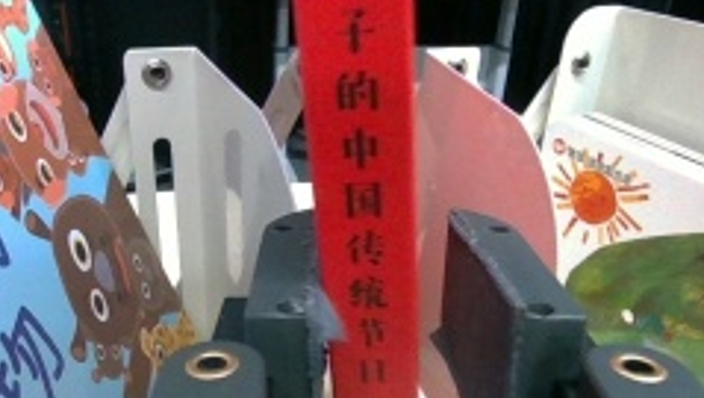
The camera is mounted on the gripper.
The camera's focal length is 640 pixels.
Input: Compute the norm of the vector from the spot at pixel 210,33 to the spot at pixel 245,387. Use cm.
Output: approximately 158.6 centimetres
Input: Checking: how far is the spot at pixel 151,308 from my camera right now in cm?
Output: approximately 21.1 centimetres
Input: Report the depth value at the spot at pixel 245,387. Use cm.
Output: approximately 6.5 centimetres
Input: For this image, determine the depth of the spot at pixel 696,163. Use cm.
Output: approximately 22.8 centimetres
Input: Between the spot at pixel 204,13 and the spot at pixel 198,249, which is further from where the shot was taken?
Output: the spot at pixel 204,13
